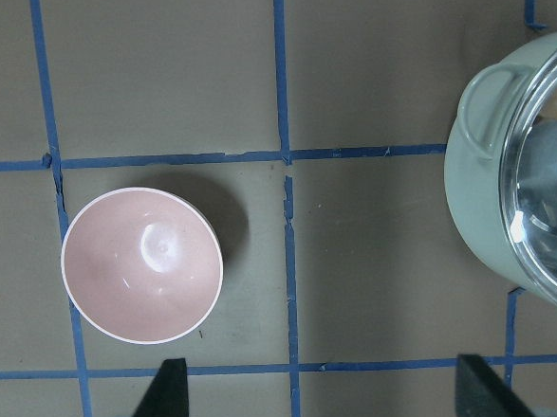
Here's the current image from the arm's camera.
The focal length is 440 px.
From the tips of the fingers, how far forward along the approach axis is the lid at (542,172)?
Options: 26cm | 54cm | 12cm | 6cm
26cm
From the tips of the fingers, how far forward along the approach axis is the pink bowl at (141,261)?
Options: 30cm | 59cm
30cm
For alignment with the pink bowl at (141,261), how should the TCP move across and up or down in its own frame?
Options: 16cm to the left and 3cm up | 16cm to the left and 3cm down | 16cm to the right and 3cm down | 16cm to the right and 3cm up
16cm to the left and 3cm down
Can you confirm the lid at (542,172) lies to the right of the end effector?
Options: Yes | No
Yes
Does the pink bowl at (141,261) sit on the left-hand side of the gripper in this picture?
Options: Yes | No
Yes
